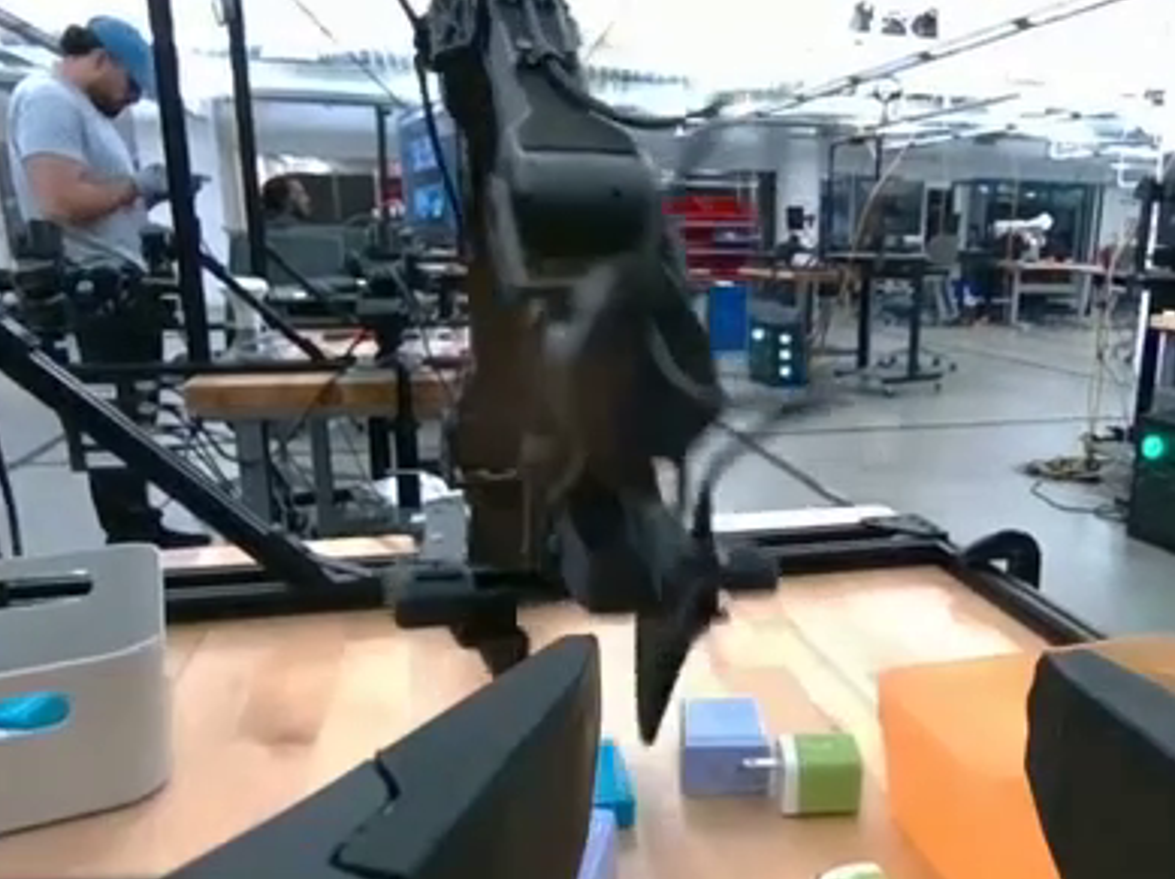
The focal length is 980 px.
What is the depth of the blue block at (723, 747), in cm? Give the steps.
Real size ≈ 4.2 cm
Opposite edges: (684, 747), (768, 747)
Size in pixels = 768 - 684 = 84 px
Distance from the camera = focal length × real size / size in pixels = 980 × 4.2 / 84 = 49.0 cm
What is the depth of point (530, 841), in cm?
7.9
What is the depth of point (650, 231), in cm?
42.2
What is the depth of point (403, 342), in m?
2.130
